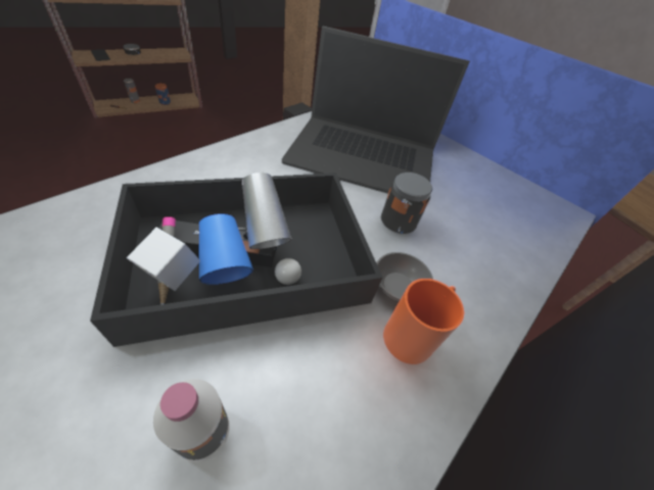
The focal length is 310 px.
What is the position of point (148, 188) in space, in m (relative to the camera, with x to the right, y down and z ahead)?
(-0.307, -0.098, 0.542)

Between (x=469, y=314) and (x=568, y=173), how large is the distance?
51.9 centimetres

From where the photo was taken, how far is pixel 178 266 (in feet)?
1.399

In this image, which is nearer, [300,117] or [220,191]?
[220,191]

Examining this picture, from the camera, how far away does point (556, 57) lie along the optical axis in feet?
2.269

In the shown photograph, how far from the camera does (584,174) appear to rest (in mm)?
755

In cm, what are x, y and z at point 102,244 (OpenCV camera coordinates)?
(-38.2, -0.1, 53.6)

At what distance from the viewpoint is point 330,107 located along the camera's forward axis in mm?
869

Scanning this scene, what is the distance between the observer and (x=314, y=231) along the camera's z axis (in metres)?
0.616

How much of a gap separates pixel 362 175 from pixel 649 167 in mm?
607

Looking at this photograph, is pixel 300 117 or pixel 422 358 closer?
pixel 422 358

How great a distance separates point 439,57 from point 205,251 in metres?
0.684

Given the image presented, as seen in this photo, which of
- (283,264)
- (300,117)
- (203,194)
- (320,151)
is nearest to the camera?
(283,264)

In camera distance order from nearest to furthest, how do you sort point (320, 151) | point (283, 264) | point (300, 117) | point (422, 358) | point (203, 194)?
1. point (422, 358)
2. point (283, 264)
3. point (203, 194)
4. point (320, 151)
5. point (300, 117)

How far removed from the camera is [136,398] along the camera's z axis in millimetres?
392

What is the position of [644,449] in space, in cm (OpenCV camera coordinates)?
(37.6, 24.3, 37.3)

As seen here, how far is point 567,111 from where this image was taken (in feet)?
2.368

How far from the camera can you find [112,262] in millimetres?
436

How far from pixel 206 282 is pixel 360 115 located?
2.038ft

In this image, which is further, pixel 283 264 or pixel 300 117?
pixel 300 117

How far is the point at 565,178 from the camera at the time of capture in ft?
2.578

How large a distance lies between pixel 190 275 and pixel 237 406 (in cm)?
22.3

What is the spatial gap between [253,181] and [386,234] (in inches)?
11.47
